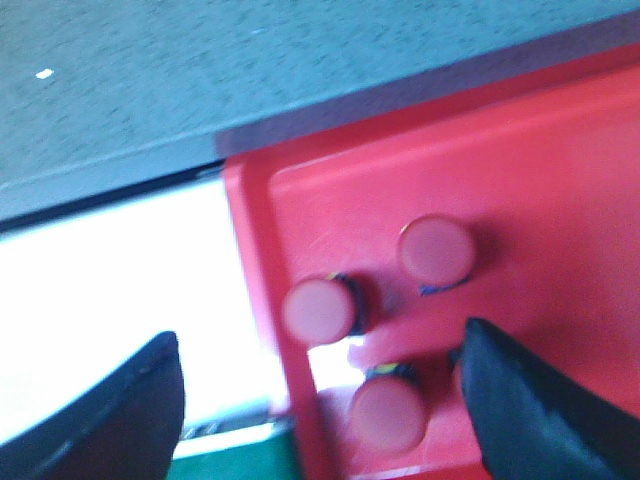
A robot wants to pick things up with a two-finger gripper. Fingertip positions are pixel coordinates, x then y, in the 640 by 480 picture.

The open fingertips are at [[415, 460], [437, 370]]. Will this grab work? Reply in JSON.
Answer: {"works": true}

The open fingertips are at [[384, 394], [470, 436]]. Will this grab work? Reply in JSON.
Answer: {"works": false, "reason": "finger_hits_object"}

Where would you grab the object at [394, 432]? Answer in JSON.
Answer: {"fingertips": [[340, 379], [448, 426]]}

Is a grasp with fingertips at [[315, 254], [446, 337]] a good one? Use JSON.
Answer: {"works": false, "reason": "slips"}

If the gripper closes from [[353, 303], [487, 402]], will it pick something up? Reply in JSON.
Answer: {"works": false, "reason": "misses"}

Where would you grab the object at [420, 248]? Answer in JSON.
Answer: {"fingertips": [[380, 247], [492, 265]]}

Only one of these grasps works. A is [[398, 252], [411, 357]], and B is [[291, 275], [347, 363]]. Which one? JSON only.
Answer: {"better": "B", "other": "misses"}

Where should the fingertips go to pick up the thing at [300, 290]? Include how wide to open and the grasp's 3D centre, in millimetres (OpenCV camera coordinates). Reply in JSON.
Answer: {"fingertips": [[327, 258], [334, 360]], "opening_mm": 56, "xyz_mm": [4, 44, 273]}

